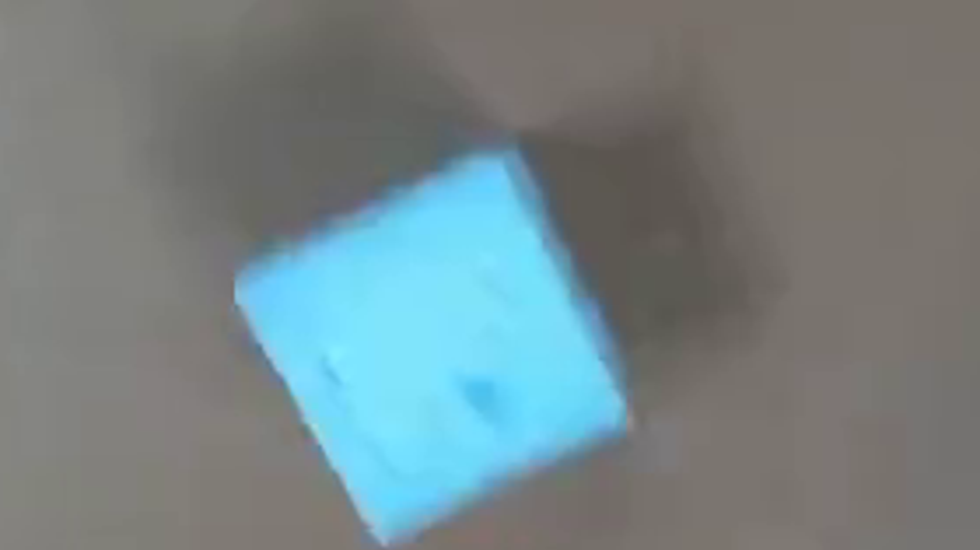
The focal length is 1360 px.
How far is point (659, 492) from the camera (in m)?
0.336
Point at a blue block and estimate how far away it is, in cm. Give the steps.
Position in the image: (435, 341)
Endpoints: (303, 412), (576, 277)
Apparent size = sqrt((576 - 303)^2 + (412 - 277)^2) = 305 px
Real size: about 6.2 cm
Depth = focal length * real size / apparent size = 1360 * 6.2 / 305 = 27.6 cm
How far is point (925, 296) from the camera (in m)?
0.325
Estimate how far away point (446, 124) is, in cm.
31.5
